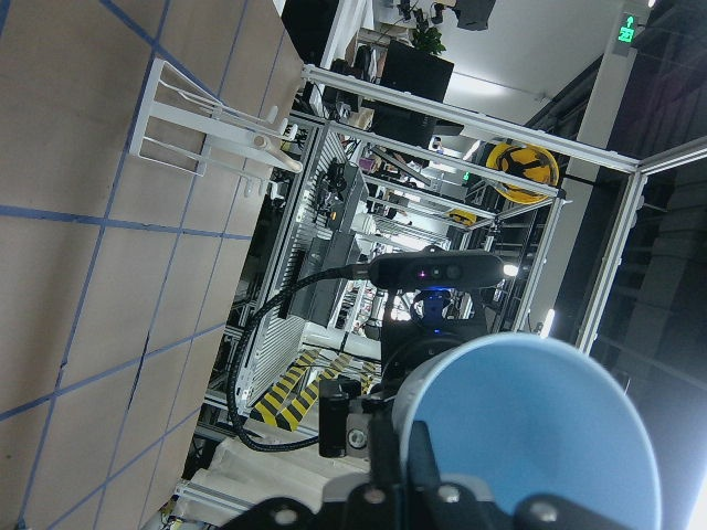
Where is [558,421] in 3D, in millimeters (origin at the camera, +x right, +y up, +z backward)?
(75, -57, -189)

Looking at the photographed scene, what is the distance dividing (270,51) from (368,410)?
100.4 cm

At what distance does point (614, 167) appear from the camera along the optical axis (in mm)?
1302

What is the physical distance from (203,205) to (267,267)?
2.794ft

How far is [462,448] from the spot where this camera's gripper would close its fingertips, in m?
0.055

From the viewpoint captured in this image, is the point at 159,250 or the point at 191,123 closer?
the point at 191,123

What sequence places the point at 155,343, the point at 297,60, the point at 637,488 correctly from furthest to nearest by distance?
the point at 297,60
the point at 155,343
the point at 637,488

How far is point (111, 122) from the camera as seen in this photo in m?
0.619

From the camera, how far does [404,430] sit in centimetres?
14.4

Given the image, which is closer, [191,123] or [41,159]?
[41,159]

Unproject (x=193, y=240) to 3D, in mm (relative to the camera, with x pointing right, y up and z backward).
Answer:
(-314, 52, -990)

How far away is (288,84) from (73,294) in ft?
2.649

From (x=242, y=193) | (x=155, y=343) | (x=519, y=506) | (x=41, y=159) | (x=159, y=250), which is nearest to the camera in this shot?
(x=519, y=506)

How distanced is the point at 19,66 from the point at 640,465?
1.813 ft

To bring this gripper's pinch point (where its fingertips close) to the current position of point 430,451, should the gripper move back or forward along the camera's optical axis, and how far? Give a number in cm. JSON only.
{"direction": "back", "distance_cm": 2.4}

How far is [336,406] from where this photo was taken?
0.239 metres

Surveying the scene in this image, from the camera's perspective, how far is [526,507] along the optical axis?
0.107m

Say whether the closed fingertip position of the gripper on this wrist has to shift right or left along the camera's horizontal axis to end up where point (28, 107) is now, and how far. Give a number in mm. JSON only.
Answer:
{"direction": "left", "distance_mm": 325}

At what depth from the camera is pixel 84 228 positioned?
0.634 metres

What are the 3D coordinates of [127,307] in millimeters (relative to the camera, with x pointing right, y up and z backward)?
(-362, -64, -810)

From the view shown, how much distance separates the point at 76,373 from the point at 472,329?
0.630 meters

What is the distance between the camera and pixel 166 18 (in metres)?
0.665

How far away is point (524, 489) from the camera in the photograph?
19.6 centimetres

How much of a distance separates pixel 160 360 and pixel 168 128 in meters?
0.481

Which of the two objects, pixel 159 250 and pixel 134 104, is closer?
pixel 134 104

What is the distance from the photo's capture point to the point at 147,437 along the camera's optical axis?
1.074 m

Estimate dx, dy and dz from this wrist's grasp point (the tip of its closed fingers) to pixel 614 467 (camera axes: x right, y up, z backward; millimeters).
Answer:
(75, -11, -13)
